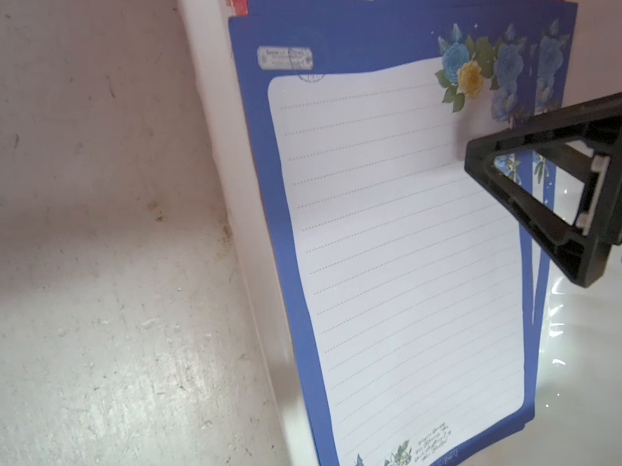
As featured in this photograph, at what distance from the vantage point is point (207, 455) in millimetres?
175

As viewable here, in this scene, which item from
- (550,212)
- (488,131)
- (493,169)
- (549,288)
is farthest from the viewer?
(549,288)

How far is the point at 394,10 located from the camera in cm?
18.9

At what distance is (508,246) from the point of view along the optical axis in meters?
0.24

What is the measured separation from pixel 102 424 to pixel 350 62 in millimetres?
174

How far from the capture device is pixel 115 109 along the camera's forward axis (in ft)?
0.48

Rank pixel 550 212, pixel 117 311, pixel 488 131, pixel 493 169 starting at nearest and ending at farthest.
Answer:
pixel 117 311
pixel 550 212
pixel 493 169
pixel 488 131

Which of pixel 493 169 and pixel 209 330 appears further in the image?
pixel 493 169

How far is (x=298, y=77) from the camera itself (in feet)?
0.57

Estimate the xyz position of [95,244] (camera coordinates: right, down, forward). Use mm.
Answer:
(-78, 5, 147)

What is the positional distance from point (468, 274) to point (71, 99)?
0.20 metres

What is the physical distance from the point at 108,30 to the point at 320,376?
0.518 ft

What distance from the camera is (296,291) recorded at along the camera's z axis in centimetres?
18.3

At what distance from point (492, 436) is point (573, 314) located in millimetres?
101

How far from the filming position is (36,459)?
0.14 meters

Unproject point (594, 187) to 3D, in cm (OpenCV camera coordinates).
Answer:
(11.4, -1.7, 16.0)

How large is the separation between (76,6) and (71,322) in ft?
0.33

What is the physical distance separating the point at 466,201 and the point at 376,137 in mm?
68

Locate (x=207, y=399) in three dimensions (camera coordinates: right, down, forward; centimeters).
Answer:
(-4.6, 6.9, 17.2)

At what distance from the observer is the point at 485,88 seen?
21.9cm

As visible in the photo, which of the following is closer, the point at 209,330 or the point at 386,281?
the point at 209,330

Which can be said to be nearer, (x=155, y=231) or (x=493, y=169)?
(x=155, y=231)

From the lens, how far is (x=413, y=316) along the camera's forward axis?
0.704 ft
